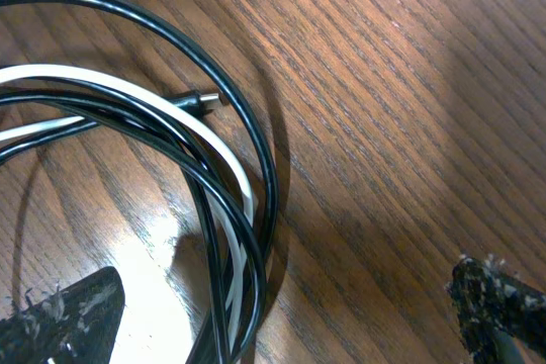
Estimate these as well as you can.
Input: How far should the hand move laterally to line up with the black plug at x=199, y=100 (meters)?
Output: Left 0.029 meters.
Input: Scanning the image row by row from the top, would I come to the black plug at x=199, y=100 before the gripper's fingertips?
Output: Yes.
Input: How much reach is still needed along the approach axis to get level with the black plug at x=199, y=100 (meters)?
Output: 0.047 meters.
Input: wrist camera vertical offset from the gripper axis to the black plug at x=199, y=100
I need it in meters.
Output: Up 0.048 meters.
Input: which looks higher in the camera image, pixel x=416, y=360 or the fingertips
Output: The fingertips.
